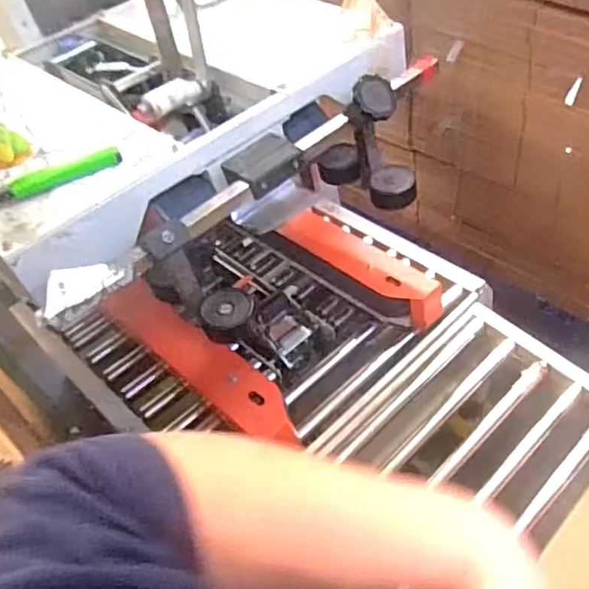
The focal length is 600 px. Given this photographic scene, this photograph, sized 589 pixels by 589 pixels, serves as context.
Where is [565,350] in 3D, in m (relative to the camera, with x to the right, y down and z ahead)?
(0.740, 0.153, 1.535)

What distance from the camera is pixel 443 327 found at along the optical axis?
1111mm

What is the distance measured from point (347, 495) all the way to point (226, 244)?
47.26 inches

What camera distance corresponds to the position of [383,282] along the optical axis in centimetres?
111.0

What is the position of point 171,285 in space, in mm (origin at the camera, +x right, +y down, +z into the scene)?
(-157, -6, 843)

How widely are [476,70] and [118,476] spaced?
1.321m

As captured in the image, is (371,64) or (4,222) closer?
(4,222)

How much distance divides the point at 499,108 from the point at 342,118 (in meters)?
0.618

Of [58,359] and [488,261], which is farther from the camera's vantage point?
[488,261]

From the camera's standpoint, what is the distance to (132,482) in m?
0.262

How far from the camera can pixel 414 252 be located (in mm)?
1270

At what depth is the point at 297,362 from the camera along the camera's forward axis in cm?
117.8

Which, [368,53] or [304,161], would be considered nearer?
[304,161]

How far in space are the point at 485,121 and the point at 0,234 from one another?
1.065 m

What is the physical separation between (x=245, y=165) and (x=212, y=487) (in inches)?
25.27

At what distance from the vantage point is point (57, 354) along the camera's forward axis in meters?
1.238

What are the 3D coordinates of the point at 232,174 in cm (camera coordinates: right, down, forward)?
(-7.7, -15.7, 86.6)

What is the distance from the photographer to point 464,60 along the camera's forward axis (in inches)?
53.30

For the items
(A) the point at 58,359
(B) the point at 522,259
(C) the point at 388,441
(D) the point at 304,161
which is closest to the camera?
(D) the point at 304,161

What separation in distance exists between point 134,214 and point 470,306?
635 millimetres

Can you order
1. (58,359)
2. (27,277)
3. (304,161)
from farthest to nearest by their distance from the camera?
(58,359) → (304,161) → (27,277)

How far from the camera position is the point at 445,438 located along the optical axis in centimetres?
139.7

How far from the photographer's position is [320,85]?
0.931m
